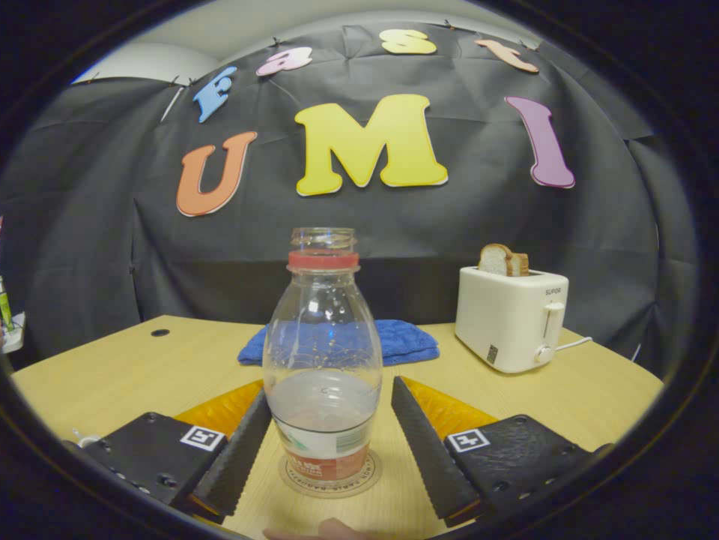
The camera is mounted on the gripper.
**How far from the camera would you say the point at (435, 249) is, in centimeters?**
51.3

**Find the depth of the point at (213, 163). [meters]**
0.637

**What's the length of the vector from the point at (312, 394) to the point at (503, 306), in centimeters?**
32.8

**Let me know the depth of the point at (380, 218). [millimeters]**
533

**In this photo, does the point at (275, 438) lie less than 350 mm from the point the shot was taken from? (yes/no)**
Yes

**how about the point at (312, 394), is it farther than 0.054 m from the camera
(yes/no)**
Yes

